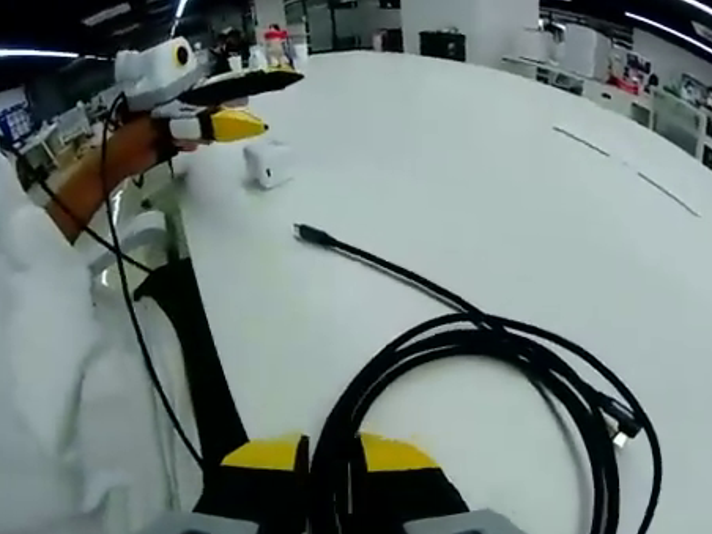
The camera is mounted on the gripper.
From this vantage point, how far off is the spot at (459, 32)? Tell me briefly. That's 2.468 meters.
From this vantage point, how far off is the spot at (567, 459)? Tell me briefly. That's 0.111 meters.
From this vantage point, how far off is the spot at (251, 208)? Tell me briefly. That's 0.283 meters.
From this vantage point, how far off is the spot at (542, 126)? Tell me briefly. That's 0.477 meters.
